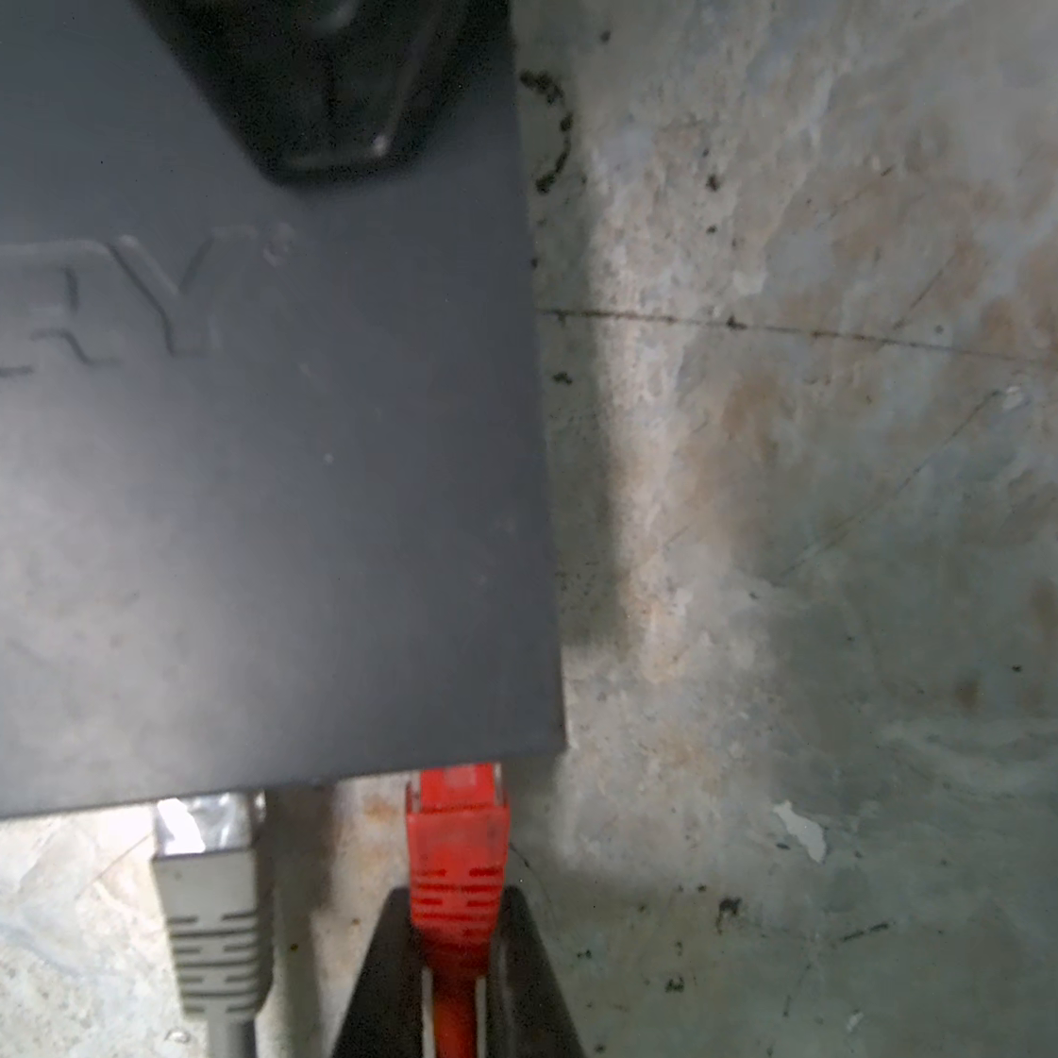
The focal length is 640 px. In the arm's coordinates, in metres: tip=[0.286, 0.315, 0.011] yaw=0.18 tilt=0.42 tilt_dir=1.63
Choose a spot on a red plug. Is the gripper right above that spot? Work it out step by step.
Red plug: pixel (458, 852)
Where the gripper would land: (443, 906)
Gap right in the image ≈ 0.001 m
Gap up in the image ≈ 0.015 m
Image right, in the arm's axes = (cos(yaw), sin(yaw)) = (cos(0.18), sin(0.18)) = (0.984, 0.179)
Image up, in the arm's axes = (-sin(yaw), cos(yaw)) = (-0.179, 0.984)
Move = gap right * image right + gap up * image up = 0.001 * (0.984, 0.179) + 0.015 * (-0.179, 0.984) = (-0.002, 0.015) m
New position = tip + move = (0.286, 0.315) + (-0.002, 0.015) = (0.284, 0.330) m
Length of the move = sqrt((-0.002)^2 + 0.015^2) = 0.015 m
Lined up (within 0.02 m)? 0.015 < 0.02, so yes
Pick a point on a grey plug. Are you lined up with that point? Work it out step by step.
Grey plug: pixel (212, 912)
Where the gripper would land: (443, 906)
Gap right in the image ≈ -0.030 m
Gap up in the image ≈ 0.010 m
Image right, in the arm's axes = (cos(yaw), sin(yaw)) = (cos(0.18), sin(0.18)) = (0.984, 0.179)
Image up, in the arm's axes = (-sin(yaw), cos(yaw)) = (-0.179, 0.984)
Move = gap right * image right + gap up * image up = -0.030 * (0.984, 0.179) + 0.010 * (-0.179, 0.984) = (-0.031, 0.004) m
New position = tip + move = (0.286, 0.315) + (-0.031, 0.004) = (0.255, 0.319) m
Length of the move = sqrt((-0.031)^2 + 0.004^2) = 0.031 m
Lined up (within 0.02 m)? 0.031 >= 0.02, so no
